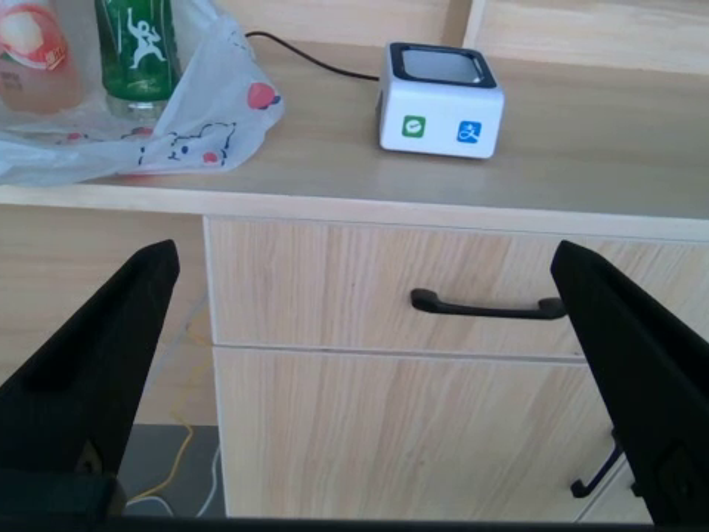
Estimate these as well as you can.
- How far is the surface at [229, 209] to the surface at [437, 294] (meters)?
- They're about 0.180 meters apart.
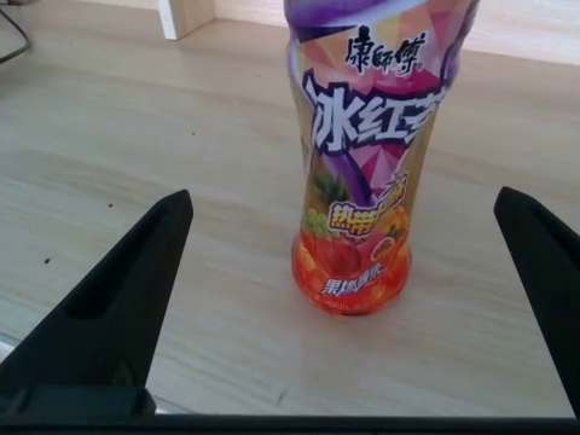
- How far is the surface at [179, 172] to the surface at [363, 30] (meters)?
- They're about 0.229 meters apart.
